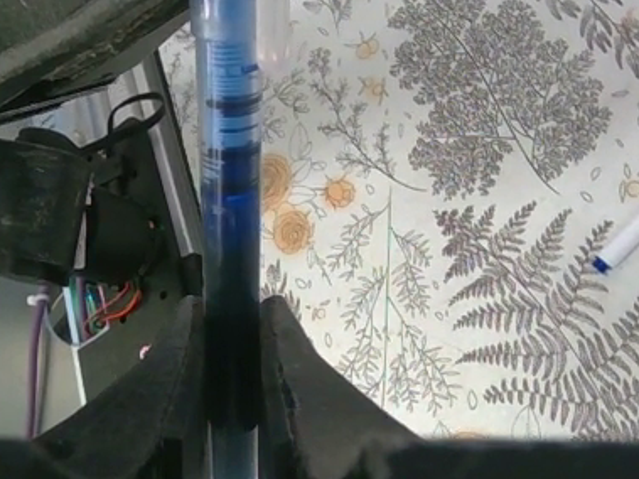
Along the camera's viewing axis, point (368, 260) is 429 mm out.
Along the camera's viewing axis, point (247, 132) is 110 mm out.
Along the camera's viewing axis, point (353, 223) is 439 mm out.
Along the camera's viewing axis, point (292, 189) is 468 mm out.
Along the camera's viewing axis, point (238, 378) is 97 mm out.
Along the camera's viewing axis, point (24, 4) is 109 mm out.
